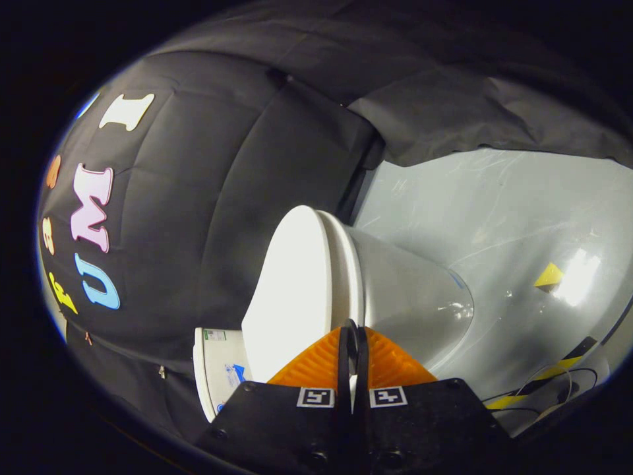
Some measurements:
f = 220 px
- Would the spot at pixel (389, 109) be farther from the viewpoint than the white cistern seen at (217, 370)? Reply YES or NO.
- YES
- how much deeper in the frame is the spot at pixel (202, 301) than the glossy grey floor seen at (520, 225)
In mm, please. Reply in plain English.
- by 511 mm
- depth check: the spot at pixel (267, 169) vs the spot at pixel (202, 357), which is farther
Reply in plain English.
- The spot at pixel (267, 169) is further.
